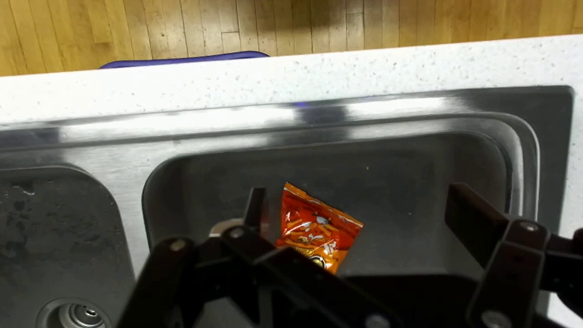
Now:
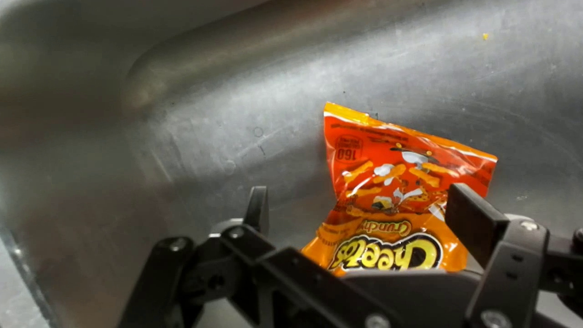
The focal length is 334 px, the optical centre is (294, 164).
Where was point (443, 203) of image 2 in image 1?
[331, 244]
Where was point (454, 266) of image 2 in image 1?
hidden
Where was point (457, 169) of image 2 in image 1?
[341, 229]
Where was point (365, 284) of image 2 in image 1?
on the gripper
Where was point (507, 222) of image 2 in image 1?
on the gripper
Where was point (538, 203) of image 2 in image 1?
[380, 249]
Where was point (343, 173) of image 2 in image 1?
[287, 222]
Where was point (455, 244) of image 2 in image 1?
[331, 264]
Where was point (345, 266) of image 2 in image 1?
hidden
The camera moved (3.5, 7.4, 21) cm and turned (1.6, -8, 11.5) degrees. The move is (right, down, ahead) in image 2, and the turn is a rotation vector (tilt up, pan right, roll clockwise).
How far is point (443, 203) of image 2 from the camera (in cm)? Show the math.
Same point in image 1: (331, 244)
Lens distortion: small
With the camera's turn undone = (331, 244) rotated by (-1.6, 8, -11.5) degrees = (396, 242)
Disparity in x = 396 - 443 = -47 px
Pixels from centre = 396 - 294 = 102 px
Depth = (focal length * move right - pixels from centre * move ahead) / disparity = (334 * 3.5 - 102 * 21) / (-47) = (1169 - 2142) / (-47) = -973 / (-47) = 20.7 cm
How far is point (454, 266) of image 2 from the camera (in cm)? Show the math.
Same point in image 1: hidden, so can't triangulate
Estimated depth ~ 21.1 cm
